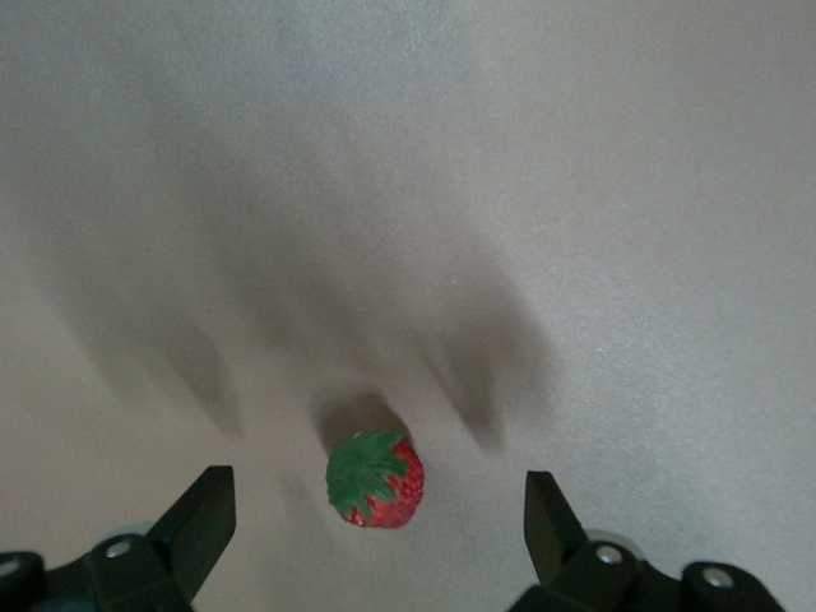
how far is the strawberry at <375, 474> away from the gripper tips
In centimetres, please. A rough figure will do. 2cm.
